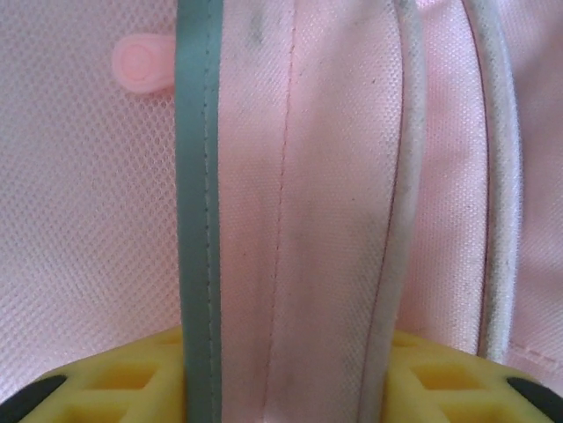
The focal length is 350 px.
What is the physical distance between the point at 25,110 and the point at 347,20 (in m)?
0.079

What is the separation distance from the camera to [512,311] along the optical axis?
8.9 cm

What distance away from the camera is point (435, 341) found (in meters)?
0.085

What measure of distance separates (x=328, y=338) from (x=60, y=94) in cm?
8.4

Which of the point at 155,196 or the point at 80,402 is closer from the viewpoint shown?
the point at 80,402

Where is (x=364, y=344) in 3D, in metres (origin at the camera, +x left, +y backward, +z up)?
(-0.019, -0.077, -0.029)

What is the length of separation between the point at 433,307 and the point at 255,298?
0.141 feet

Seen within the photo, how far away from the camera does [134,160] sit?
0.082m

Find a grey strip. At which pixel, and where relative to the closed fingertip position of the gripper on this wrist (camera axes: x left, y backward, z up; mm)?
[198,220], offset (16, 30, 33)

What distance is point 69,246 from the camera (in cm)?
8.6

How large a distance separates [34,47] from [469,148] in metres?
0.106

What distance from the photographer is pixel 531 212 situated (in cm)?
8.8

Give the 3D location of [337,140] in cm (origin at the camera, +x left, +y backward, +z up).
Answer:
(-1.2, -7.5, 1.6)

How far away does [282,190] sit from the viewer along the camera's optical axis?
0.080m

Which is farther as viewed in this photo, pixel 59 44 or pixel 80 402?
pixel 59 44

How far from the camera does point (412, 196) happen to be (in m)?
0.071

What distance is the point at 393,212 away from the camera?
71mm
